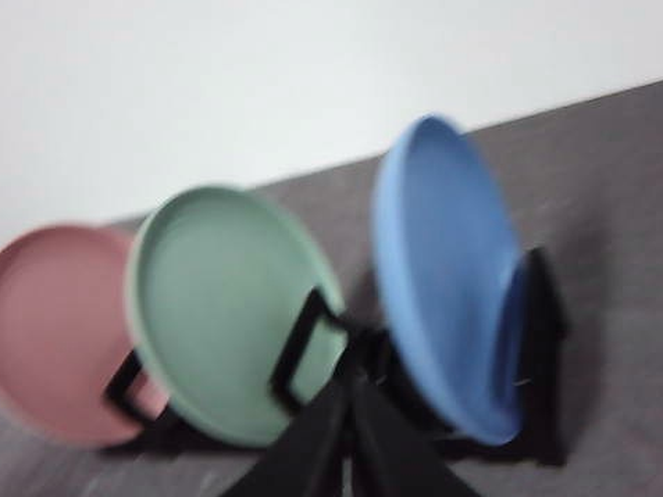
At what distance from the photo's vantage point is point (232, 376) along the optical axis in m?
0.451

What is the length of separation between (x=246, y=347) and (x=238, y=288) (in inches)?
1.88

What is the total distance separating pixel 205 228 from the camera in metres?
0.478

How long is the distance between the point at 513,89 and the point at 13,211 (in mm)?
879

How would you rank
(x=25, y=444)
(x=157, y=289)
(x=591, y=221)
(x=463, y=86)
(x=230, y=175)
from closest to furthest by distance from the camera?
(x=157, y=289)
(x=591, y=221)
(x=25, y=444)
(x=463, y=86)
(x=230, y=175)

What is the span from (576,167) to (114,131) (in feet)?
2.147

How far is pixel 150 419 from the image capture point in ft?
1.750

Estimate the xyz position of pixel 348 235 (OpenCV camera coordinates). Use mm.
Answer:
(19, -15, 693)

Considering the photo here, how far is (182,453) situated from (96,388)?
0.313 ft

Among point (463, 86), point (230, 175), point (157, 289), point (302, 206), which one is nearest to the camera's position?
point (157, 289)

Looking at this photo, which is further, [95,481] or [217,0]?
[217,0]

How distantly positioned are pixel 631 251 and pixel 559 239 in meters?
0.062

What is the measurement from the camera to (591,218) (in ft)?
1.768

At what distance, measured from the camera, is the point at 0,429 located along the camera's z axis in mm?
680

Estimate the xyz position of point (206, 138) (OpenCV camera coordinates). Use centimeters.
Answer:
(-17.8, -15.7, 89.6)

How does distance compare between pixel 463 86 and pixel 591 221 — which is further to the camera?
pixel 463 86

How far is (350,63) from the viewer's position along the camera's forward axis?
29.76 inches

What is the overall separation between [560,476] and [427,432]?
0.084 m

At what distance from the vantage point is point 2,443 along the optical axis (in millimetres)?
660

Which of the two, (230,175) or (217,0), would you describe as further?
(230,175)

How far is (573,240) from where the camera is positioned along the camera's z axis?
0.528m

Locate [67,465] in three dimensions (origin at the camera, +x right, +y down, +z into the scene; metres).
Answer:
(-0.242, 0.200, 0.583)

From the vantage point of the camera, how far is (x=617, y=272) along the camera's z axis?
0.478 metres
